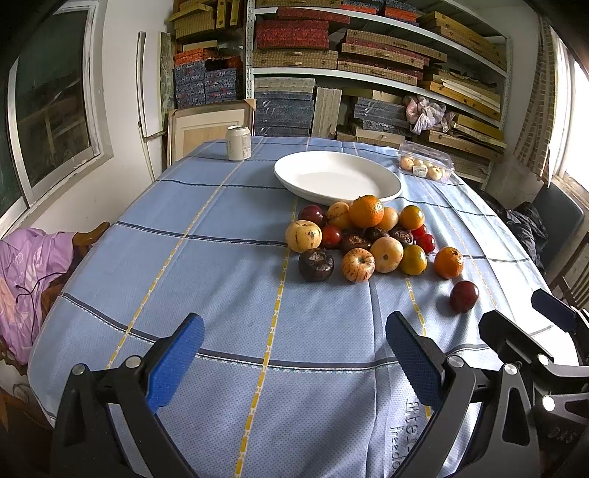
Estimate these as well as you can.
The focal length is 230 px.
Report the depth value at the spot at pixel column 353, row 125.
Somewhere near 1335 millimeters.
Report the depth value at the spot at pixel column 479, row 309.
Somewhere near 222 millimeters.
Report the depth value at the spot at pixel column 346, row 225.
Somewhere near 300 millimeters.
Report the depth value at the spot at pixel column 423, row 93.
Somewhere near 1044 millimeters.
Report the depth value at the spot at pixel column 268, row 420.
Somewhere near 141 millimeters.
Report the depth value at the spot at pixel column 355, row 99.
Somewhere near 1214 millimeters.
